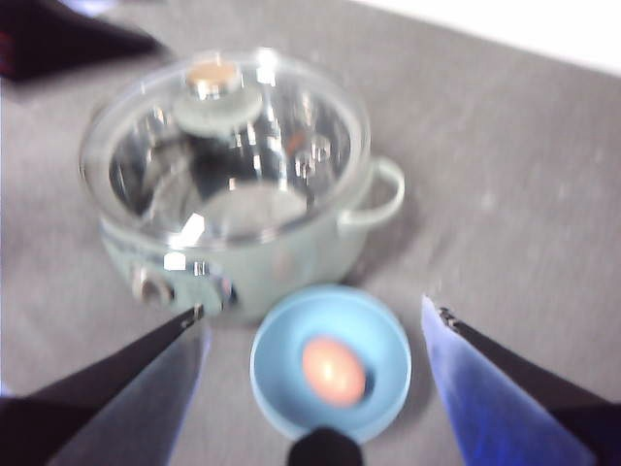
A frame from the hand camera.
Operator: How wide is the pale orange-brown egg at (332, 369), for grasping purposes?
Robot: Looks like 5.9 centimeters.
